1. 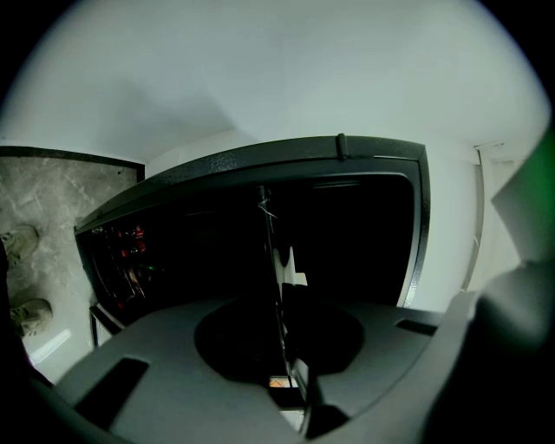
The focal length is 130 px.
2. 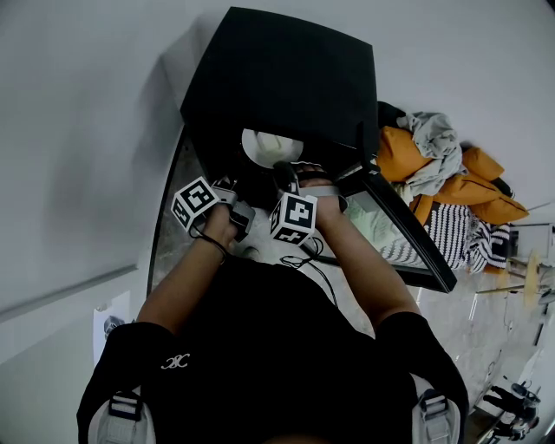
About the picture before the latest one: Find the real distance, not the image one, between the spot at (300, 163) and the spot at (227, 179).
approximately 6 cm

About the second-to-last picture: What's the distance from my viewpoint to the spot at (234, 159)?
approximately 10 cm

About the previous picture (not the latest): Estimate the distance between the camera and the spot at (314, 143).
approximately 9 cm

